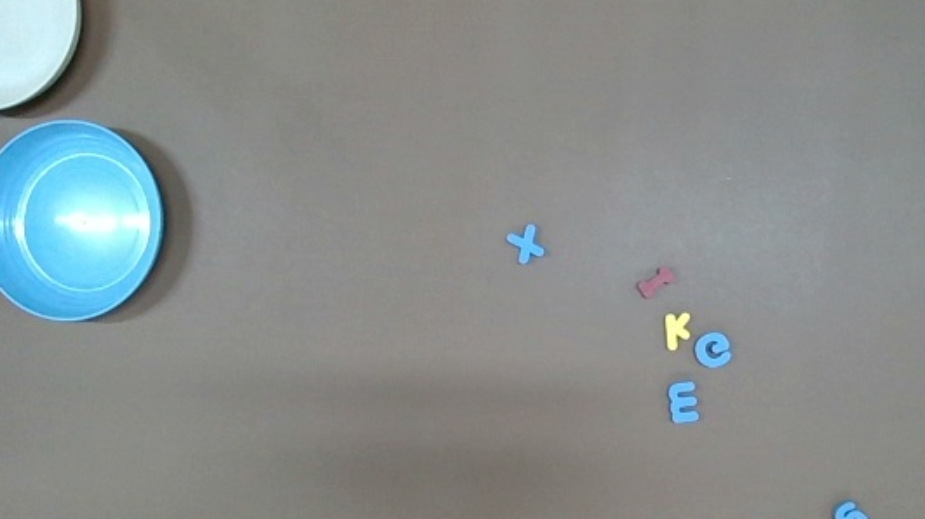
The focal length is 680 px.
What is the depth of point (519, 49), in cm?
63.1
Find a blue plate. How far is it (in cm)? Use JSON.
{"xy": [74, 199], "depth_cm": 66.7}
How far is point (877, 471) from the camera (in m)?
0.60
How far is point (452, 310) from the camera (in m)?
0.64
